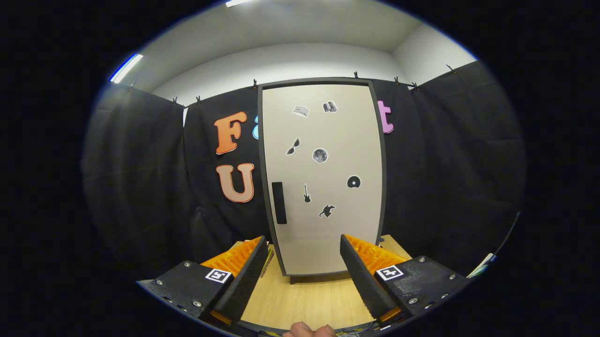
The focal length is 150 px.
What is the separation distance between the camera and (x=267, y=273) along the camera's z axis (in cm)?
65.1

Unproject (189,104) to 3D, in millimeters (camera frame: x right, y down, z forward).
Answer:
(-1126, -794, 1030)

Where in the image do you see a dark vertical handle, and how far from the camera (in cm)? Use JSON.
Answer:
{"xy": [279, 202], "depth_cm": 46.4}

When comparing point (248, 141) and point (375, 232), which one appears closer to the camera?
point (375, 232)

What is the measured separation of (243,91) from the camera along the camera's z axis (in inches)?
38.37

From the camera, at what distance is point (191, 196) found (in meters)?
0.98

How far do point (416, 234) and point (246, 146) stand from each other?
158.7 cm

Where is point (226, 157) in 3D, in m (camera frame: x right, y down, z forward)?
(-0.577, -0.142, 1.033)

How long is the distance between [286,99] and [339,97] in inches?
6.67

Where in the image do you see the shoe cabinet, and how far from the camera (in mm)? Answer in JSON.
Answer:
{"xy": [323, 178], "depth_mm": 452}

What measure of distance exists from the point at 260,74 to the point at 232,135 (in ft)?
2.26

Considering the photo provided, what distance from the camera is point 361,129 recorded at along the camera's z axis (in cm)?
43.0

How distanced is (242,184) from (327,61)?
1.39m

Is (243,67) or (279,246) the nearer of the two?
(279,246)

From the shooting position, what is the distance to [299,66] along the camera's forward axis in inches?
39.95

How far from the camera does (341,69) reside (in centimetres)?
97.7

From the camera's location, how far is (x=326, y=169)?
44.9cm

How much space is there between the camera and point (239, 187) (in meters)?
1.04

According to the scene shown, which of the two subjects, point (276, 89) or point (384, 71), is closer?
point (276, 89)
